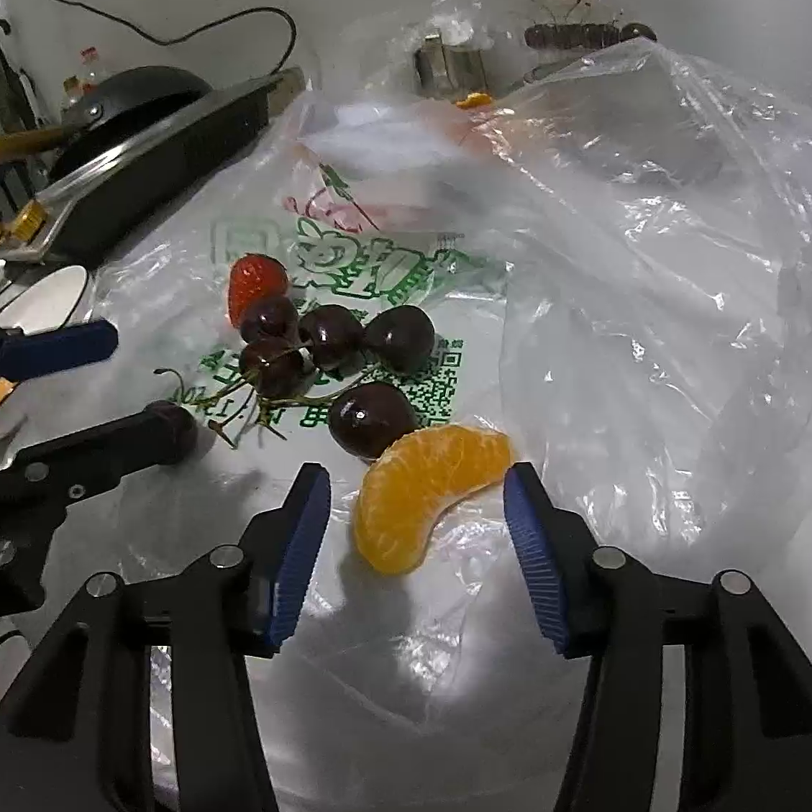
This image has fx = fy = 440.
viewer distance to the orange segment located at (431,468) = 12.9 cm
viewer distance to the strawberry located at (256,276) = 21.0 cm
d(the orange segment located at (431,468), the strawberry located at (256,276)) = 13.8 cm
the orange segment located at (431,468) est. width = 2.6 cm
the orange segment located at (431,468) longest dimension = 5.3 cm
